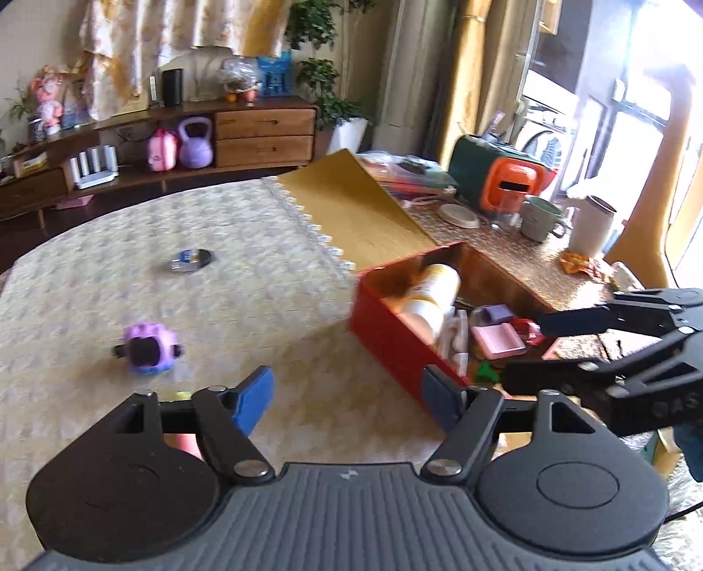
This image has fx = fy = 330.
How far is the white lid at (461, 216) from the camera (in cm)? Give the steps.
Real size ≈ 8.7 cm
Opposite edges: (438, 207), (480, 224)
Size in pixels = √((480 - 438)² + (224 - 207)²) = 45 px
Depth = focal length · real size / size in pixels = 330 · 8.7 / 45 = 63.8 cm
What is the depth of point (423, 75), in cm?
143.9
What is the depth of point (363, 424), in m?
0.265
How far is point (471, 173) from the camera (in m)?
0.610
